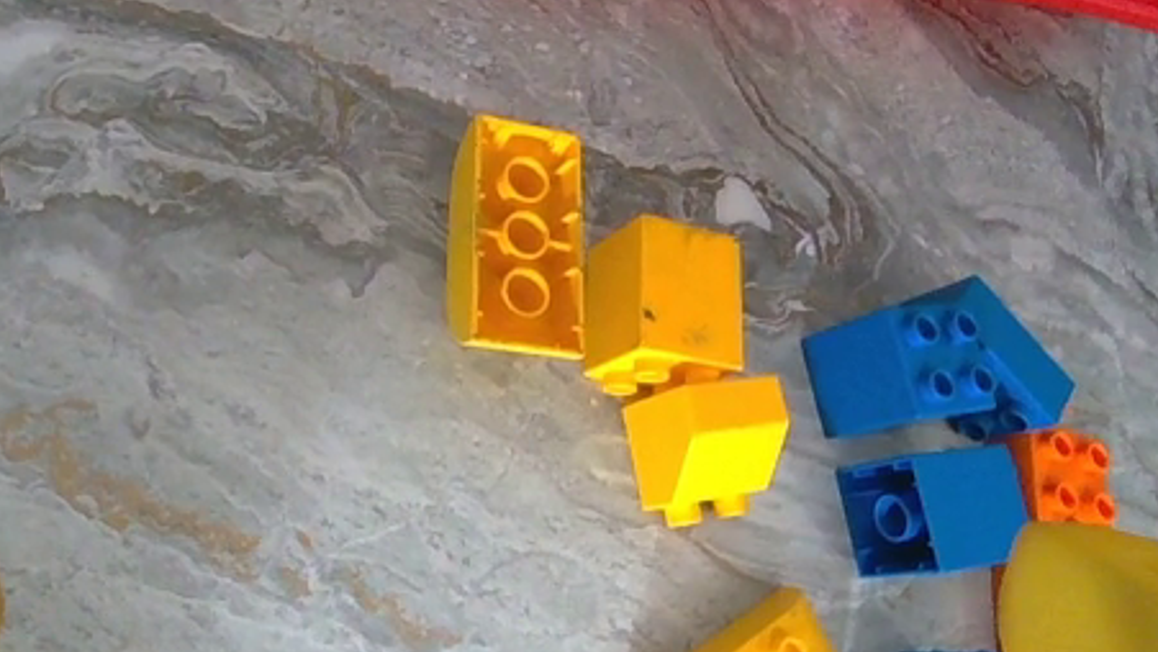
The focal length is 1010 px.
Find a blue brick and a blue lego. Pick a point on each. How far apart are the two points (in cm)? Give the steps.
Blue brick: pixel (925, 509), depth ≈ 27.5 cm
Blue lego: pixel (943, 355), depth ≈ 29.0 cm
Difference across the image ≈ 4.2 cm
Depth difference = 29.0 - 27.5 = 1.5 cm
Straight-line distance = √(difference across the image² + depth difference²) = √(4.2² + 1.5²) = 4.5 cm
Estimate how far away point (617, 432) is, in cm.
28.1
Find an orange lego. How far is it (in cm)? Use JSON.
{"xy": [1064, 465], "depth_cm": 31.7}
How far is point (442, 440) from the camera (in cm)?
26.0
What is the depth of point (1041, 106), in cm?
41.2
